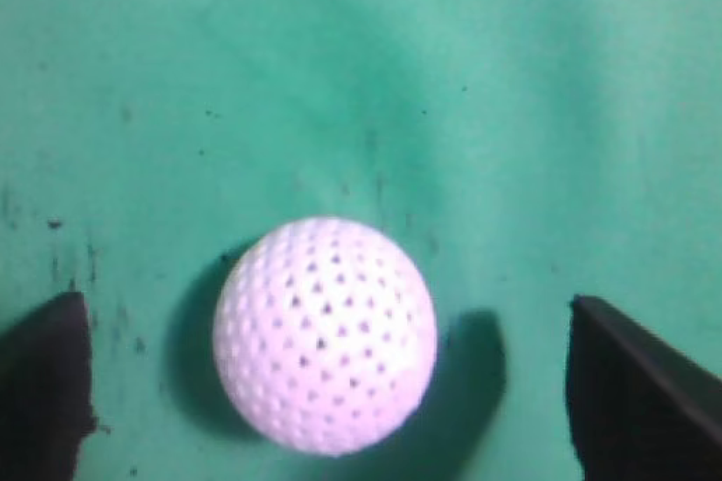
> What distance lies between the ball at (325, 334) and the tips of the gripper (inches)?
Approximately 0.4 inches
